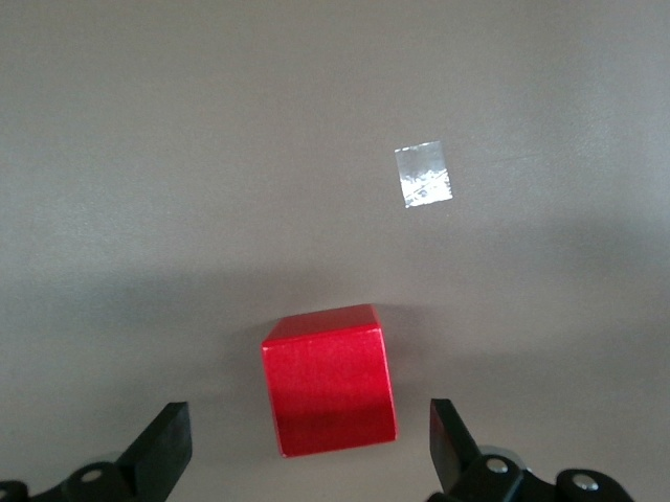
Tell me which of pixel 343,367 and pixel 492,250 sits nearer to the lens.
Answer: pixel 343,367
